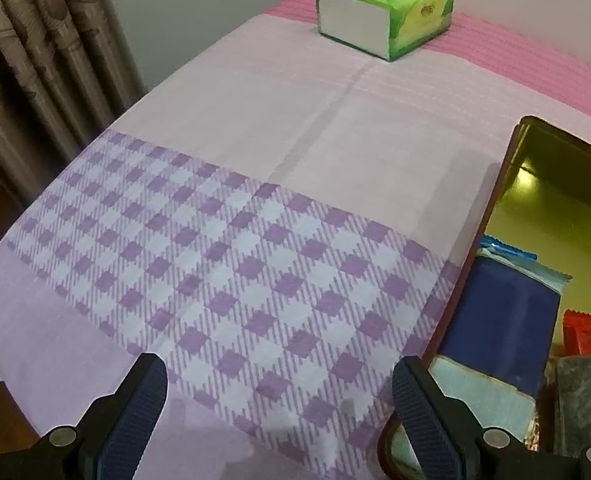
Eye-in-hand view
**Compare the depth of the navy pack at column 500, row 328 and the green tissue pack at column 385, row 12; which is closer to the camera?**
Weighing the navy pack at column 500, row 328 against the green tissue pack at column 385, row 12 for camera distance, the nearer is the navy pack.

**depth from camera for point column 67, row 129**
From the viewpoint of this photo, point column 67, row 129 is 77 centimetres away.

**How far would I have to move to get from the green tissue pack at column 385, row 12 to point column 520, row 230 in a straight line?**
Taking depth into account, the green tissue pack at column 385, row 12 and point column 520, row 230 are 23 centimetres apart.

